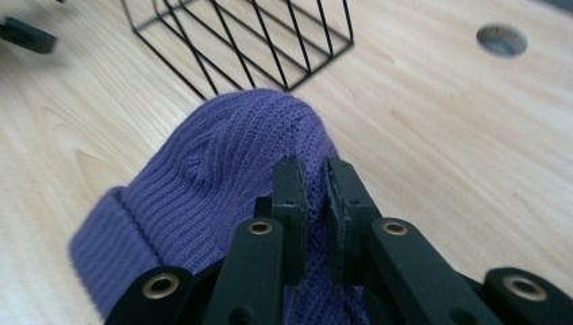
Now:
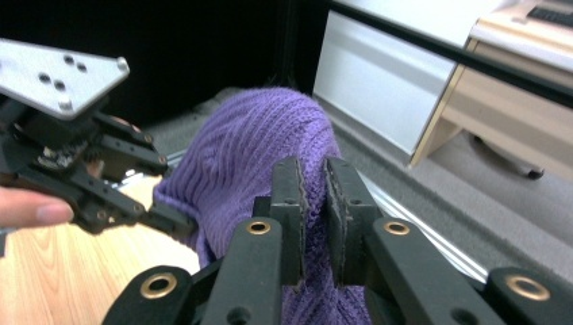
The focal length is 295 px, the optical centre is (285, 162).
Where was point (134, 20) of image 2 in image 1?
out of view
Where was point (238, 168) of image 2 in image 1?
moved
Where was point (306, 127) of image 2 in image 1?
moved
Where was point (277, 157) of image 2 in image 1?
moved
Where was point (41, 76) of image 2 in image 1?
out of view
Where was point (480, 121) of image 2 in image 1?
out of view
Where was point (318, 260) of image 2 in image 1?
moved
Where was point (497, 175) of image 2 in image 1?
out of view
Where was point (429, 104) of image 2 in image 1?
out of view
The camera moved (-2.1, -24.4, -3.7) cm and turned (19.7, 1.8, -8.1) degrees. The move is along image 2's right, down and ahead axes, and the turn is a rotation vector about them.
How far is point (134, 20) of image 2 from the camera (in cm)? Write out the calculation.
Same point in image 1: out of view, so can't triangulate
Estimated depth ≈ 123.7 cm
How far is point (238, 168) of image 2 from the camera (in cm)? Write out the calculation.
Same point in image 1: it moved, so can't triangulate
Estimated depth ≈ 15.2 cm
